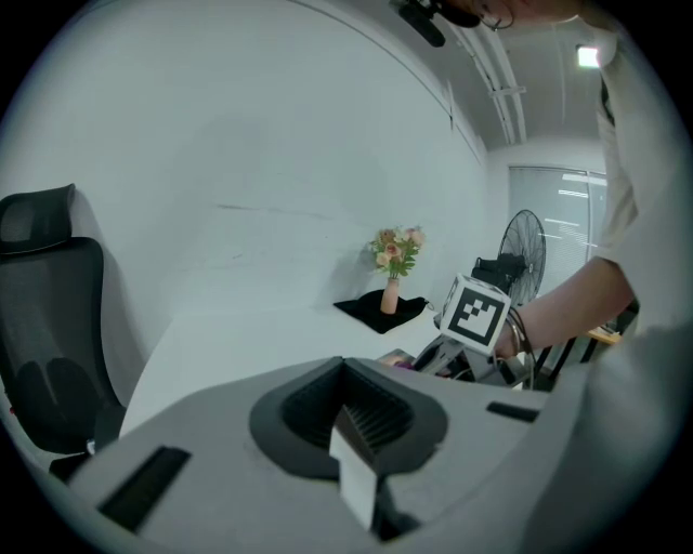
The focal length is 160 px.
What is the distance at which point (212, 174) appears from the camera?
30.6 cm

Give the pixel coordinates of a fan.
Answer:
(527, 243)

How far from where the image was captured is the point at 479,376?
0.458ft

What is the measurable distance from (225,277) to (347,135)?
618mm

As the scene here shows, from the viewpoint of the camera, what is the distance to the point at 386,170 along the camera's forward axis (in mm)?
616

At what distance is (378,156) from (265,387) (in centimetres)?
77.2

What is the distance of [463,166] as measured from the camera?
1089 mm

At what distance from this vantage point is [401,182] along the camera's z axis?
2.243 feet

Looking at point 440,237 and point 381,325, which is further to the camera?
point 440,237

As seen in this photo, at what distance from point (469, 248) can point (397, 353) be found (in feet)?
5.602

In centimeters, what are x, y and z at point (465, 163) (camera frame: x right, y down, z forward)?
(105.5, -101.7, 109.8)

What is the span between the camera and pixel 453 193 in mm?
1022

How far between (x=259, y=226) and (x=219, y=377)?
37.3 centimetres

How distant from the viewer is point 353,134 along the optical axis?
0.493 meters

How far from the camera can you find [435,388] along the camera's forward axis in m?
0.063

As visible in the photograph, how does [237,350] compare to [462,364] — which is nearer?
[462,364]

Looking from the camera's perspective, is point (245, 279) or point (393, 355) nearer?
point (393, 355)

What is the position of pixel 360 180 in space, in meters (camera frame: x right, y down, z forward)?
(0.048, -0.364, 0.558)
